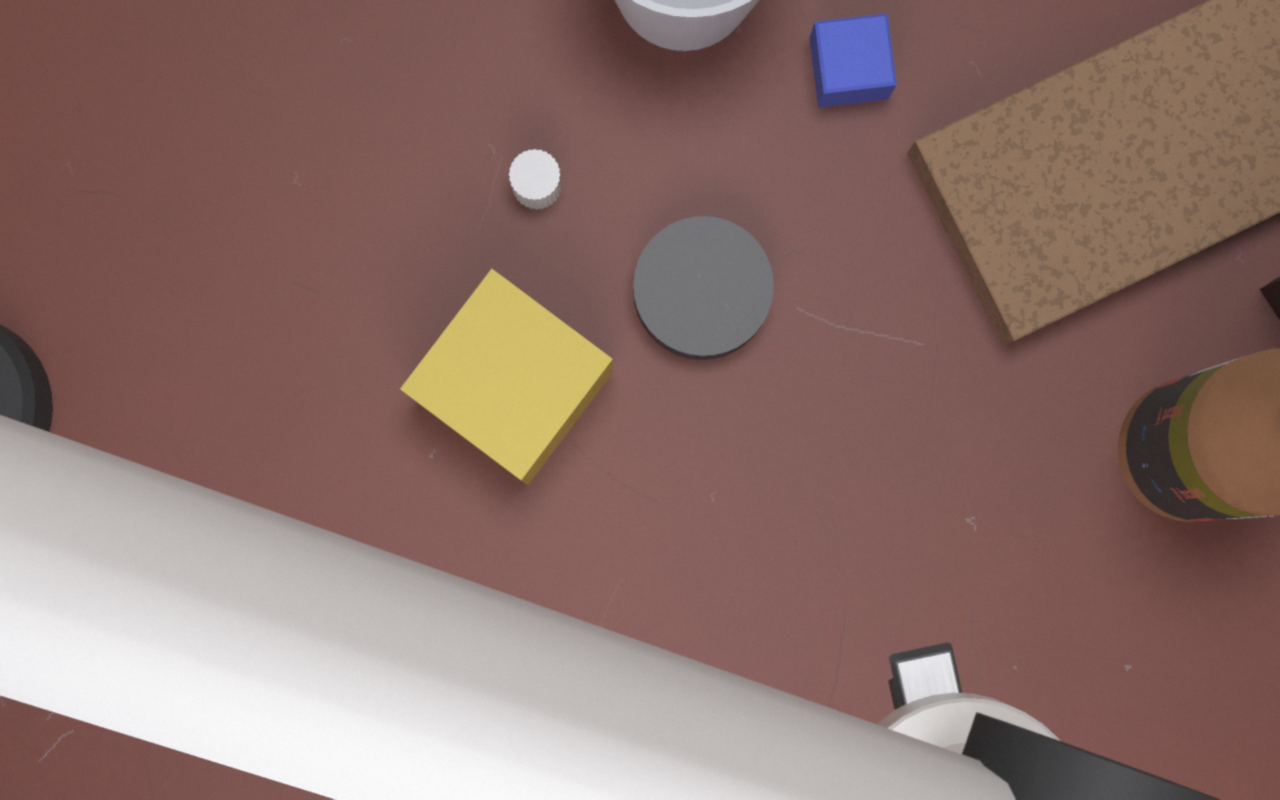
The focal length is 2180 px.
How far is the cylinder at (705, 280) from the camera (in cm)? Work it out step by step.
Physical size ≈ 5.8 cm
Endpoints: (670, 351), (734, 224)
Apparent size = √((734 - 670)² + (351 - 224)²) = 142 px
Distance = focal length × physical size / apparent size = 2180 × 5.8 / 142 = 89.0 cm
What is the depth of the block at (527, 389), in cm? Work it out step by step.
Physical size ≈ 6.2 cm
Endpoints: (446, 329), (573, 424)
Apparent size = √((573 - 446)² + (424 - 329)²) = 159 px
Distance = focal length × physical size / apparent size = 2180 × 6.2 / 159 = 85.0 cm
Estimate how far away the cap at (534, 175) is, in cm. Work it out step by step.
Physical size ≈ 2.4 cm
Endpoints: (530, 150), (540, 208)
Apparent size = √((540 - 530)² + (208 - 150)²) = 59 px
Distance = focal length × physical size / apparent size = 2180 × 2.4 / 59 = 88.7 cm
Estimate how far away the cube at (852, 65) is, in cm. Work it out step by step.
Physical size ≈ 3.4 cm
Endpoints: (847, 18), (857, 102)
Apparent size = √((857 - 847)² + (102 - 18)²) = 85 px
Distance = focal length × physical size / apparent size = 2180 × 3.4 / 85 = 87.2 cm
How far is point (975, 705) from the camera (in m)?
0.601
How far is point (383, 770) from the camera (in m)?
0.388
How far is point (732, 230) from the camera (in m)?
0.893
